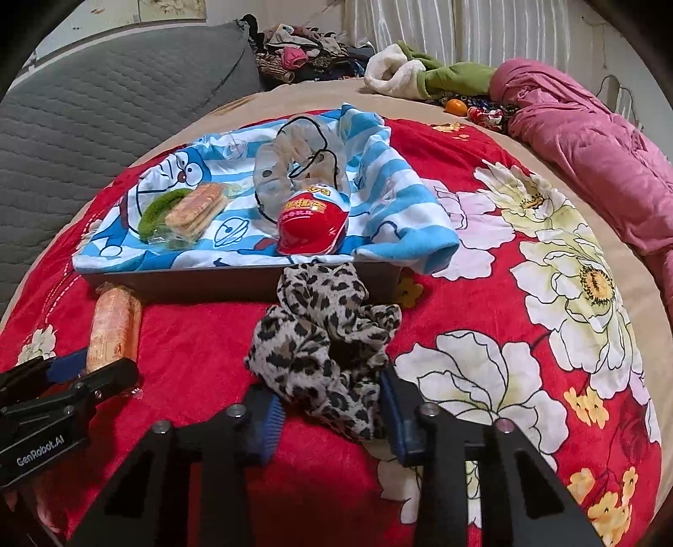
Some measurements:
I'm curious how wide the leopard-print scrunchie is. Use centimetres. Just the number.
5.3
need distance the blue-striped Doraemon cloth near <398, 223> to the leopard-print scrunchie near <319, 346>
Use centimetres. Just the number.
8.4
